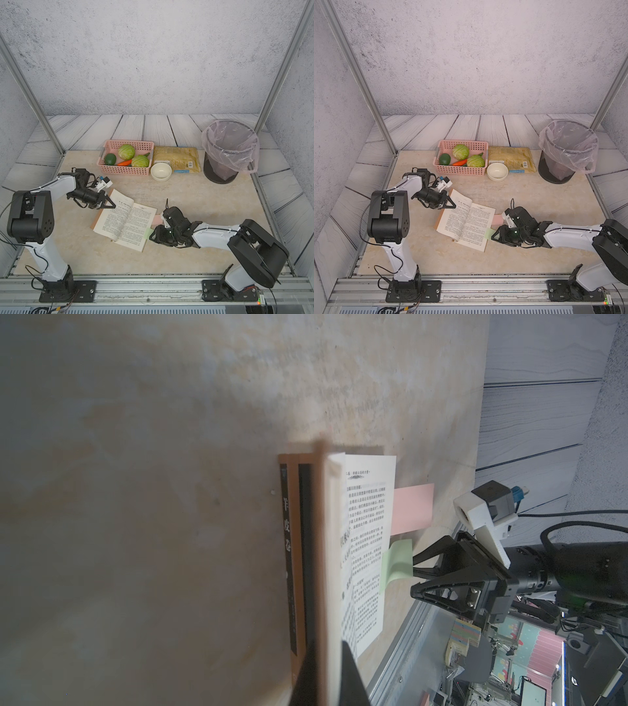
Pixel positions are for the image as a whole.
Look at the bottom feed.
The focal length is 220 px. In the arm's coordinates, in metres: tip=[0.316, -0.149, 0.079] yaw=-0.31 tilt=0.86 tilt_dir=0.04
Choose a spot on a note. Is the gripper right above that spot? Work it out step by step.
Note: at (397, 565)
Where the gripper would land: (241, 586)
Offset right in the picture ≈ 0.195 m
Offset up in the picture ≈ -0.045 m (measured parallel to the ground, though from here the point appears above the landing spot)
Picture right, in the arm's axes = (cos(yaw), sin(yaw)) = (cos(-0.31), sin(-0.31)) = (0.952, -0.305)
Picture up, in the arm's axes = (-sin(yaw), cos(yaw)) = (0.305, 0.952)
Move = offset right * picture right + offset up * picture up = 0.195 * (0.952, -0.305) + (-0.045) * (0.305, 0.952) = (0.172, -0.102) m
Target = tip + move = (0.316, -0.149) + (0.172, -0.102) = (0.488, -0.251) m
Length of the move = sqrt(0.172^2 + (-0.102)^2) = 0.200 m
Lined up (within 0.02 m)? 0.200 >= 0.02, so no
